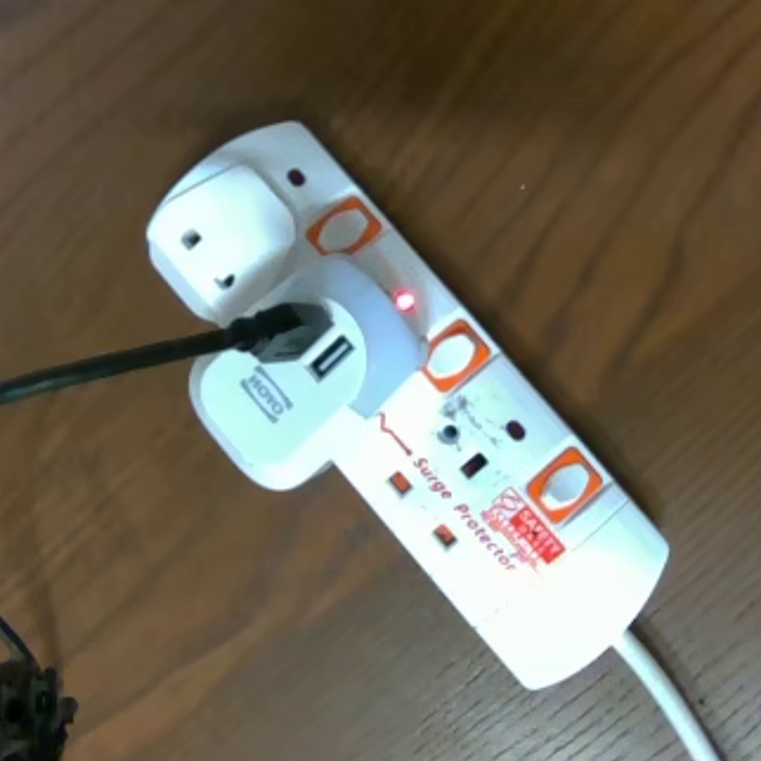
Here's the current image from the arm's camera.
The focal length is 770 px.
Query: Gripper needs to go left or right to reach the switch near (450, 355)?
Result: right
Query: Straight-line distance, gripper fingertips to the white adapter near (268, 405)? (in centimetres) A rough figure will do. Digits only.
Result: 14
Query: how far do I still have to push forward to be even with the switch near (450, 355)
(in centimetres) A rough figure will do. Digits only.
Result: 16
